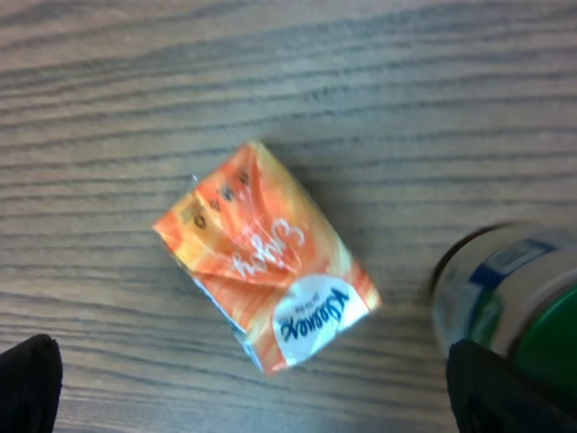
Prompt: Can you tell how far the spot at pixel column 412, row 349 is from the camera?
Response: 7 inches

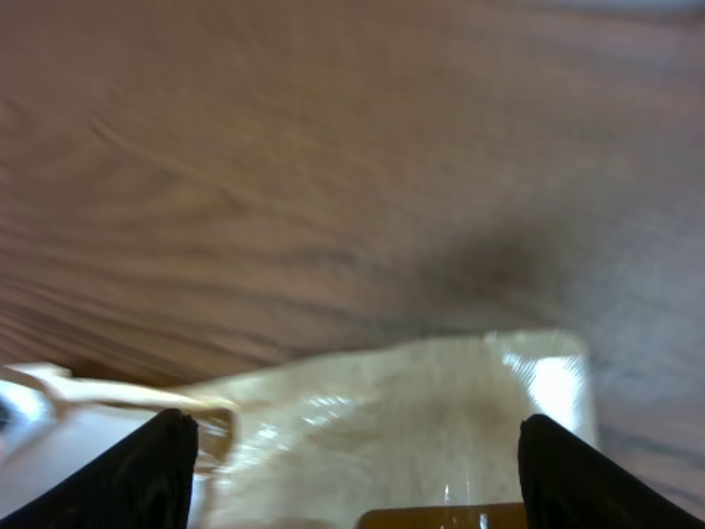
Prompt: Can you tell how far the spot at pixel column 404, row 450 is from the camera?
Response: 6 inches

